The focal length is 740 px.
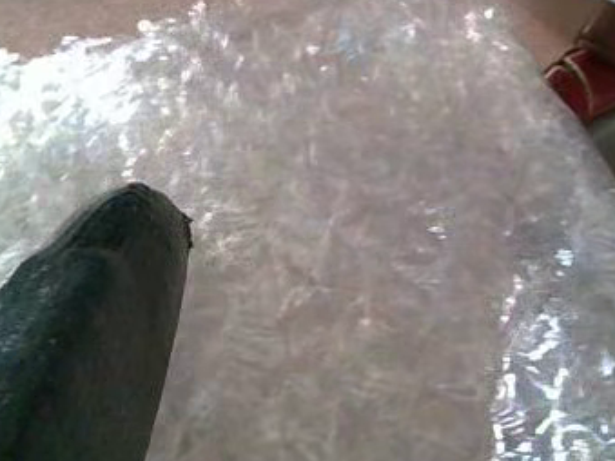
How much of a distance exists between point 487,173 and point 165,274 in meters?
0.06

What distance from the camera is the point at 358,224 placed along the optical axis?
0.12m

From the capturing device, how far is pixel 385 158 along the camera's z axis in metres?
0.13

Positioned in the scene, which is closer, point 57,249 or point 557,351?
point 57,249

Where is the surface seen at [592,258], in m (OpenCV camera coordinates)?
(0.044, 0.004, 0.110)

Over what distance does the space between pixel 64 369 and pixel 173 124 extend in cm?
7.9

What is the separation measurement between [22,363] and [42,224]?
0.07 meters

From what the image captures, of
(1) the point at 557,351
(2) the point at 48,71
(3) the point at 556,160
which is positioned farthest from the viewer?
(2) the point at 48,71

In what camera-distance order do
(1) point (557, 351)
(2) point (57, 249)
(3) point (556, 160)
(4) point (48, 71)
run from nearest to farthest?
1. (2) point (57, 249)
2. (1) point (557, 351)
3. (3) point (556, 160)
4. (4) point (48, 71)

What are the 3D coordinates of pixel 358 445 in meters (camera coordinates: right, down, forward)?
(0.007, 0.029, 0.099)

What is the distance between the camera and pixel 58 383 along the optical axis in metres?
0.07

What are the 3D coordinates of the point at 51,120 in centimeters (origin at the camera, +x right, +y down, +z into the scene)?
(-4.7, -2.1, 14.1)

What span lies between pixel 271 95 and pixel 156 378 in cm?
6.9

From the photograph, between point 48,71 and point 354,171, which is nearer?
point 354,171

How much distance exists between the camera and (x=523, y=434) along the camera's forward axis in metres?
0.10

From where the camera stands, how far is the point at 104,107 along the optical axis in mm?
142

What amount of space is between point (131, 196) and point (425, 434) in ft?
0.16

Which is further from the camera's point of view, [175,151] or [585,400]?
[175,151]

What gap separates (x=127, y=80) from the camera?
14.7cm

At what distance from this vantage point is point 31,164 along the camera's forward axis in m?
0.13

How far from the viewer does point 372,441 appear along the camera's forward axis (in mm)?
99

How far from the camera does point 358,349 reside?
0.11 metres
